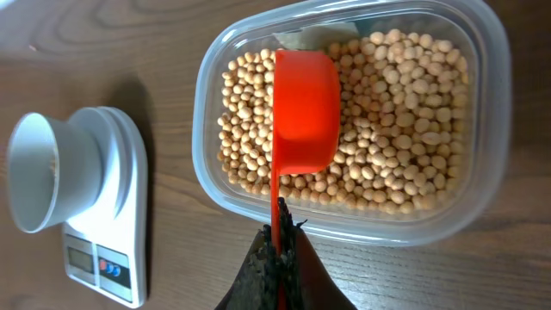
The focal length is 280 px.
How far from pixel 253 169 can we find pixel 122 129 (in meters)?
0.196

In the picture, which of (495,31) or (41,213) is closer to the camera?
(495,31)

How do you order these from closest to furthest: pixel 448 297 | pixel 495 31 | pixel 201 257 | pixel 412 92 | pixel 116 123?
pixel 495 31 → pixel 412 92 → pixel 448 297 → pixel 201 257 → pixel 116 123

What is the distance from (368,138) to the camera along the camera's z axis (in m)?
0.153

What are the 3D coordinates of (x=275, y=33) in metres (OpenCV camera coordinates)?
(0.001, -0.071, 0.164)

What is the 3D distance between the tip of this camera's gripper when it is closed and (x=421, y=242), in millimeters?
67

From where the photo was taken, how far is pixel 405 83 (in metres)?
0.142

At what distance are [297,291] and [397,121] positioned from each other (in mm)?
111

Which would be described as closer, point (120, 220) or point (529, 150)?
point (529, 150)

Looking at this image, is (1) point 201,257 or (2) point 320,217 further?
(1) point 201,257

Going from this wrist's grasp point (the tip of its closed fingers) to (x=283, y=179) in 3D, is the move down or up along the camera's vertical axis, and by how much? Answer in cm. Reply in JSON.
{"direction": "up", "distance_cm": 1.9}

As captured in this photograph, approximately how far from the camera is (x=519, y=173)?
156 millimetres

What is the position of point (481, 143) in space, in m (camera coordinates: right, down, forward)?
(0.083, -0.004, 0.110)

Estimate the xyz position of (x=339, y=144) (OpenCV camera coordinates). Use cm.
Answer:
(3.9, -0.5, 16.2)

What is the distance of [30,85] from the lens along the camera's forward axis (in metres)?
0.486

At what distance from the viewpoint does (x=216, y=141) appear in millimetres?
184

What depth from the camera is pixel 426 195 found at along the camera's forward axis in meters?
0.130

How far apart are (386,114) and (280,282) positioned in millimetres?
113

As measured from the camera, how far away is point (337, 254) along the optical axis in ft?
0.673

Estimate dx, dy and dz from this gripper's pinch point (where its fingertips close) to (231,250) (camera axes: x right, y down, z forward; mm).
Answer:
(-38, 53, 159)

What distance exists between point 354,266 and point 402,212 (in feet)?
0.273

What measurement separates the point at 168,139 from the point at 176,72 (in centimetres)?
7.2

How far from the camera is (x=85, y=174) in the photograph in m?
0.273

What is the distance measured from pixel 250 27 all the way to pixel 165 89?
0.176 m

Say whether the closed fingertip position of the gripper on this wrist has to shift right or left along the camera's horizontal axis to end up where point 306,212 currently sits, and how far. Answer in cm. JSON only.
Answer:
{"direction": "right", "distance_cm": 1.8}

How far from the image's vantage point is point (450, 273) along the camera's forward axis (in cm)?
17.0

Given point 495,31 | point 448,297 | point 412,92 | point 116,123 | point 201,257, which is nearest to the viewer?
point 495,31
